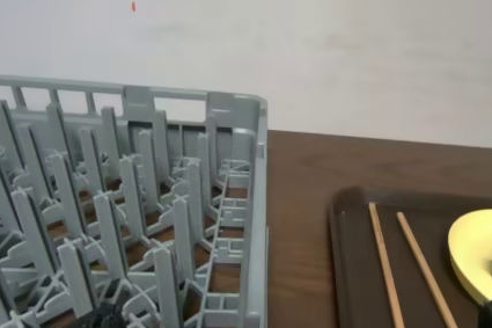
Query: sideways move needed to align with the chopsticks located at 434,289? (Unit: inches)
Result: Right by 4.8 in
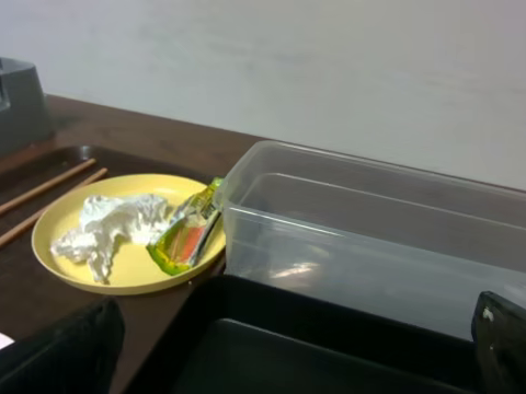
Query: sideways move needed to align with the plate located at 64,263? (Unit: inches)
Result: Left by 8.0 in
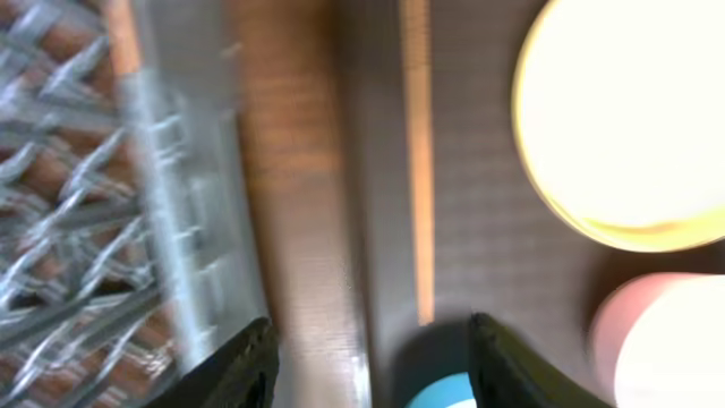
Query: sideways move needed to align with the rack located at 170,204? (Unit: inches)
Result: Left by 2.8 in
